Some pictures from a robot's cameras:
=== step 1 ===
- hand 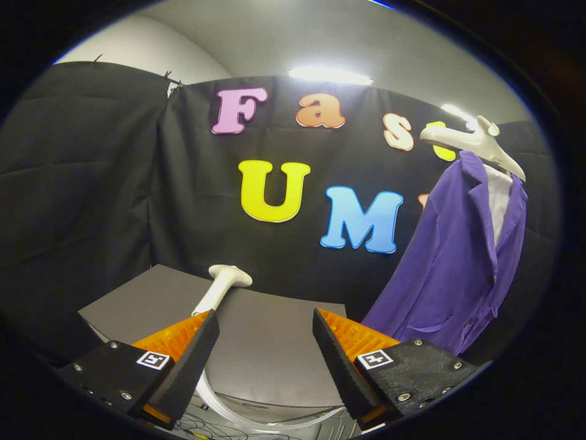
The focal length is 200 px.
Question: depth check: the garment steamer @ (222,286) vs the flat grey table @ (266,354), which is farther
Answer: The garment steamer.

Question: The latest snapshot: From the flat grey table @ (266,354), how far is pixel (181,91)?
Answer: 133.1 centimetres.

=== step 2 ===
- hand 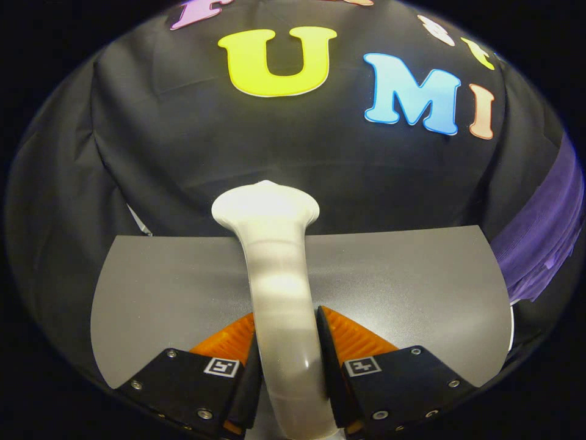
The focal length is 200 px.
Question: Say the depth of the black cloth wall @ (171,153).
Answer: 49.8 centimetres.

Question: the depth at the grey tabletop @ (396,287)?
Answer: 16.1 centimetres.

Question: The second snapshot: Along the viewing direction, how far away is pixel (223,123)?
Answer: 47.6 centimetres.

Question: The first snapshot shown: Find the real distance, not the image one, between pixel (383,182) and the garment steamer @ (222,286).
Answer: 76.7 centimetres.

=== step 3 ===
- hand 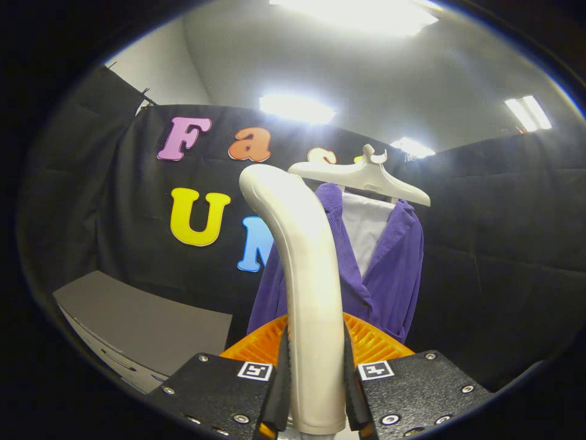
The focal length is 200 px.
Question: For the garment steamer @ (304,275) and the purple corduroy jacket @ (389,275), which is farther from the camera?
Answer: The purple corduroy jacket.

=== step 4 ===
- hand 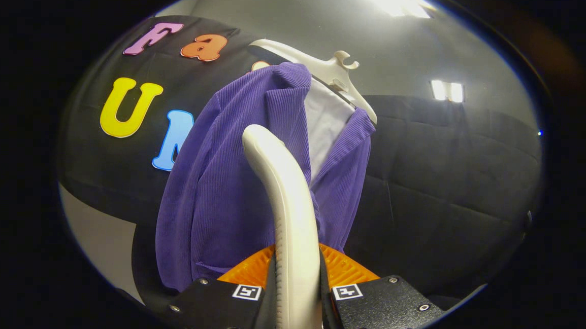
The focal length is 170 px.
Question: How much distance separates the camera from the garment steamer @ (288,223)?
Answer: 10.6 centimetres.

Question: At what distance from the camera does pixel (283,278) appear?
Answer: 8.2 centimetres.

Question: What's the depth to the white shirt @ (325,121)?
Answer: 28.9 centimetres.

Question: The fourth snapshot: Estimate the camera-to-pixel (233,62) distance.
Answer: 65.0 centimetres.

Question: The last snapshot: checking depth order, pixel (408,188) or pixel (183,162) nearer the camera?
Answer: Pixel (183,162).

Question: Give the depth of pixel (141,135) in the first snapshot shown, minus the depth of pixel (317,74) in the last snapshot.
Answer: 40.5 centimetres.

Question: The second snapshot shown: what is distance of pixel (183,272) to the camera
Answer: 17.2 centimetres.

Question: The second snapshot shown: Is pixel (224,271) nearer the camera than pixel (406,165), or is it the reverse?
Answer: Pixel (224,271).

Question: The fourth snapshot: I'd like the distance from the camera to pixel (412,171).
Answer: 61.6 centimetres.

